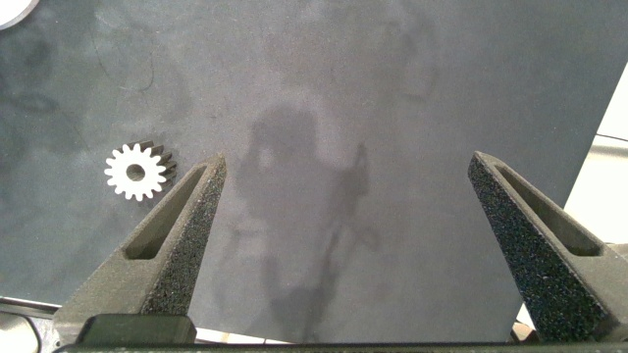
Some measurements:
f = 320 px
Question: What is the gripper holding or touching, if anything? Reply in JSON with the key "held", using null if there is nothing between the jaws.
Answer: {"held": null}

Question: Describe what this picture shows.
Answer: A small white gear lies on a dark grey surface near the left jaw of a gripper, with faint shadows across the middle and part of a pale round object in the top left corner.

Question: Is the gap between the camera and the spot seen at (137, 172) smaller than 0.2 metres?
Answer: No

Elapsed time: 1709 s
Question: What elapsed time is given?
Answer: 1709 s

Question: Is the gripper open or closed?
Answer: It is open.

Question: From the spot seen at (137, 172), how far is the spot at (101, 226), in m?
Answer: 0.079

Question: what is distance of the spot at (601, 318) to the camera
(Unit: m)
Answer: 0.066

